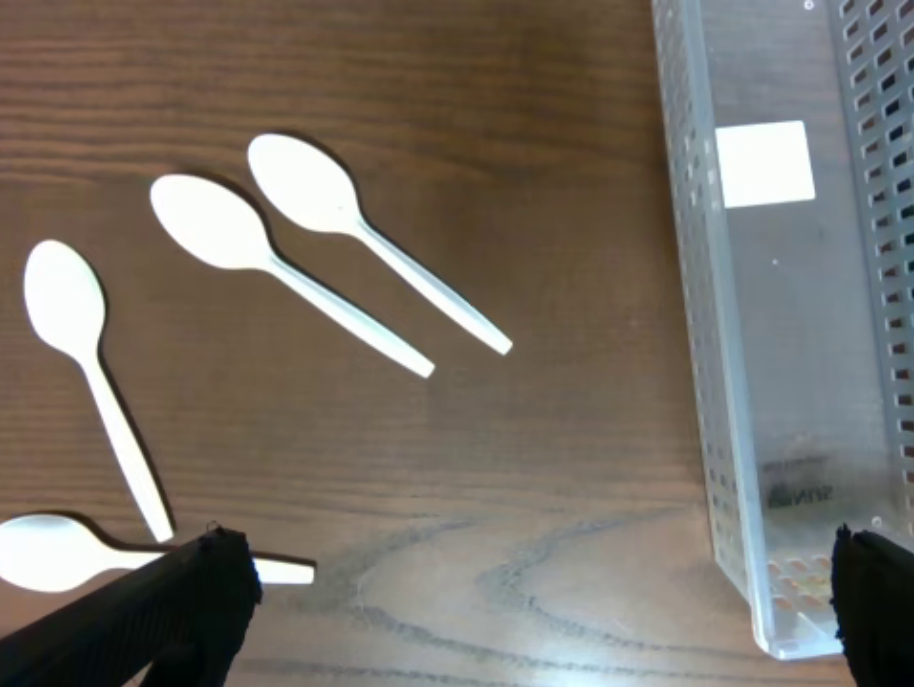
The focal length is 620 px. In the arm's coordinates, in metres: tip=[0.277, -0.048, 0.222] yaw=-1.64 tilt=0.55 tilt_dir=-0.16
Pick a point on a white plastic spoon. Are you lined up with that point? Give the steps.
White plastic spoon: at (65, 307)
Going straight down, the gripper lands at: (507, 449)
Error right in the picture ≈ -0.231 m
Error up in the picture ≈ 0.071 m
Picture right, in the arm's axes = (cos(yaw), sin(yaw)) = (cos(-1.64), sin(-1.64)) = (-0.069, -0.998)
Picture up, in the arm's axes = (-sin(yaw), cos(yaw)) = (0.998, -0.069)
Move = error right × picture right + error up × picture up = -0.231 × (-0.069, -0.998) + 0.071 × (0.998, -0.069) = (0.087, 0.226) m
New position = tip + move = (0.277, -0.048) + (0.087, 0.226) = (0.364, 0.178) m
Length of the move = √(0.087² + 0.226²) = 0.242 m
Lined up (within 0.02 m)? 0.242 ≥ 0.02, so no
